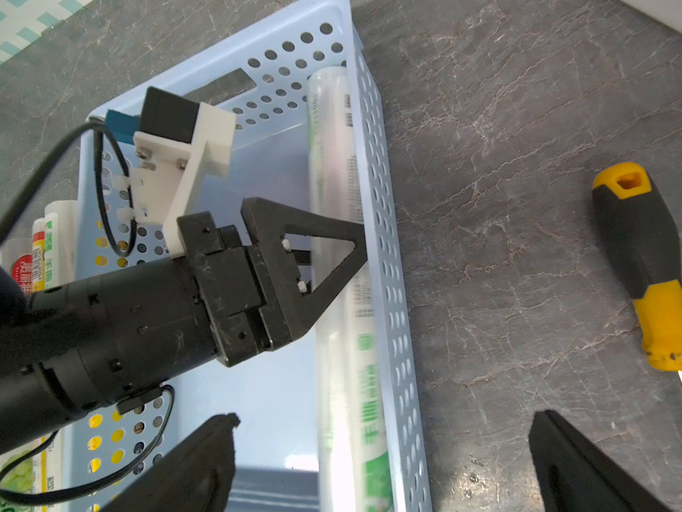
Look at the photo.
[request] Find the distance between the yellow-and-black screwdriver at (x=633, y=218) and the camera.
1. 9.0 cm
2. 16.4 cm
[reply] 2.
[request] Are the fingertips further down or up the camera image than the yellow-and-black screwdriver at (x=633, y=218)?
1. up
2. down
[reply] 2.
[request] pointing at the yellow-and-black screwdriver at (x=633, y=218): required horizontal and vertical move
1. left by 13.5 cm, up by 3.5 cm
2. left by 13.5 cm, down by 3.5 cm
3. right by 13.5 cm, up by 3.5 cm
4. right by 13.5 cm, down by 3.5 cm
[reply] 3.
